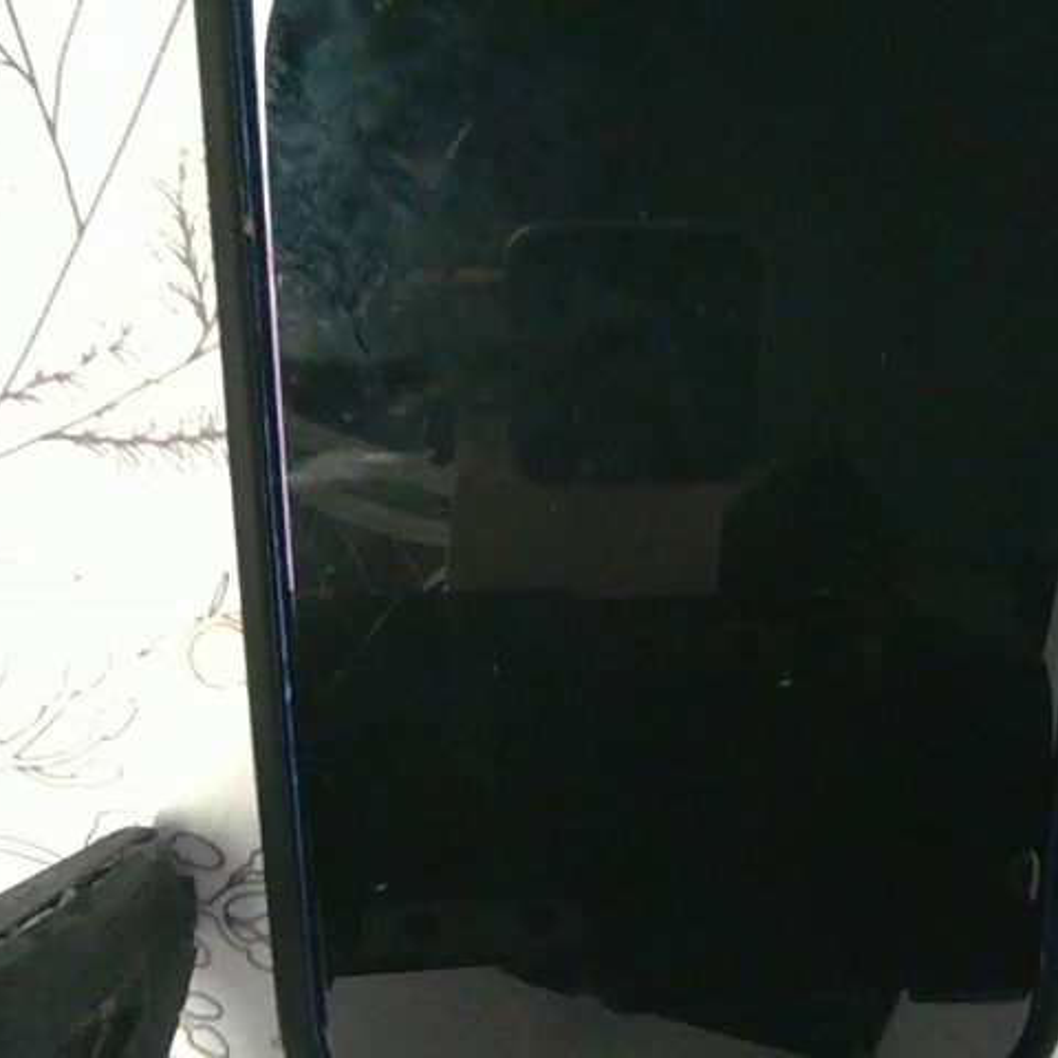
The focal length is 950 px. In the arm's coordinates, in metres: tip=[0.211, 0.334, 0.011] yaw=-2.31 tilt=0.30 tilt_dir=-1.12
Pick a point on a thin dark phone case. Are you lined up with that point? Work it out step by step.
Thin dark phone case: pixel (239, 441)
Where the gripper would land: (640, 874)
Offset right in the picture ≈ -0.036 m
Offset up in the picture ≈ 0.044 m
Picture right, in the arm's axes = (cos(yaw), sin(yaw)) = (cos(-2.31), sin(-2.31)) = (-0.674, -0.739)
Picture up, in the arm's axes = (-sin(yaw), cos(yaw)) = (0.739, -0.674)
Move = offset right × picture right + offset up × picture up = -0.036 × (-0.674, -0.739) + 0.044 × (0.739, -0.674) = (0.057, -0.003) m
New position = tip + move = (0.211, 0.334) + (0.057, -0.003) = (0.268, 0.331) m
Distance to move = √(0.057² + (-0.003)²) = 0.057 m
Lined up (within 0.02 m)? 0.057 ≥ 0.02, so no
